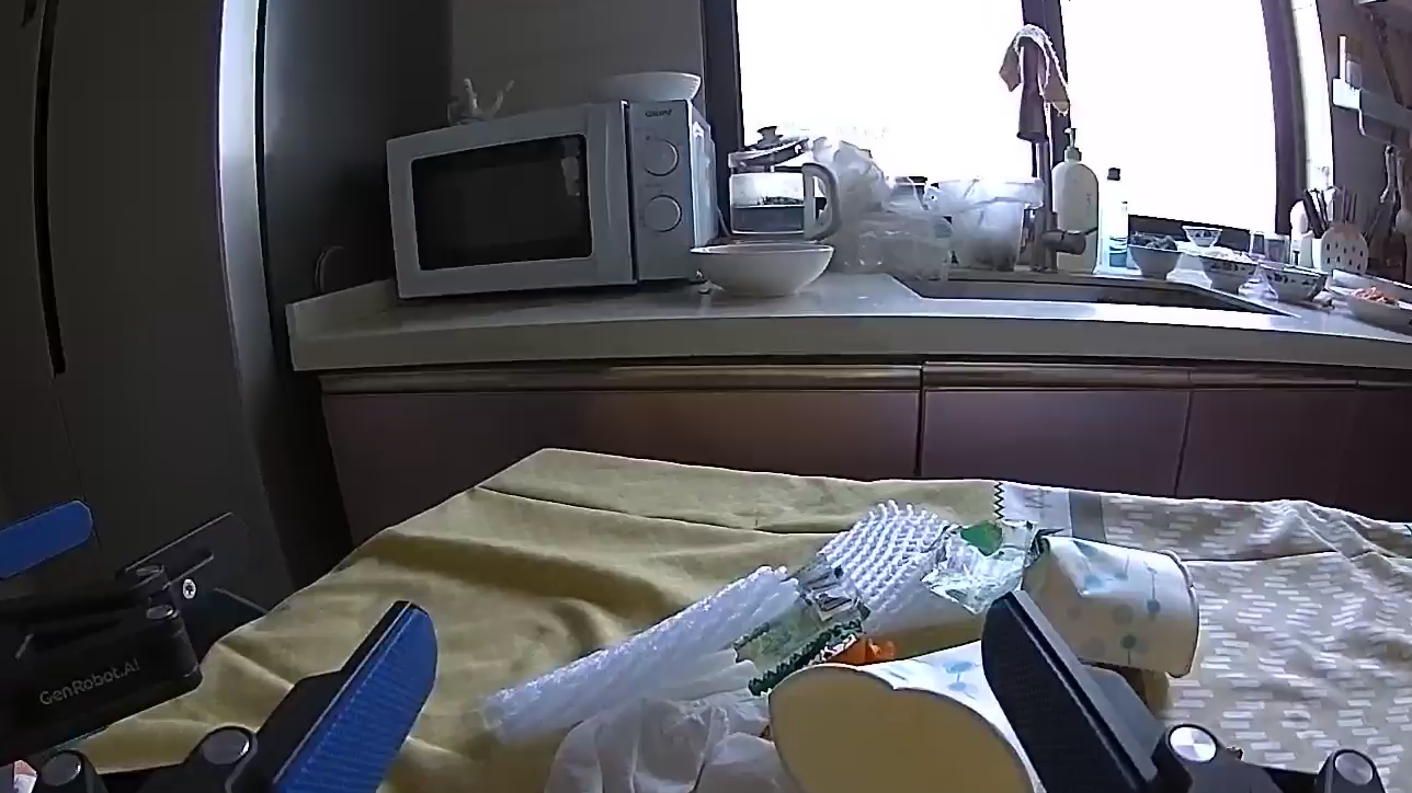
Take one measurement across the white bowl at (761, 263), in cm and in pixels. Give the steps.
Physical size ~ 15.9 cm
Opposite edges: (698, 269), (826, 269)
Size in pixels = 826 - 698 = 128 px
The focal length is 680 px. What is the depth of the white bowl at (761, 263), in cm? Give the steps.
Depth = focal length * physical size / size in pixels = 680 * 15.9 / 128 = 84.5 cm
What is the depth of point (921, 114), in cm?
118.8
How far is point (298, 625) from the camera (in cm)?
30.7
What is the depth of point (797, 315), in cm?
67.0
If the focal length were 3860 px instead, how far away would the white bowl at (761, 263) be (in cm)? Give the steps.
Depth = focal length * physical size / size in pixels = 3860 * 15.9 / 128 = 479.5 cm
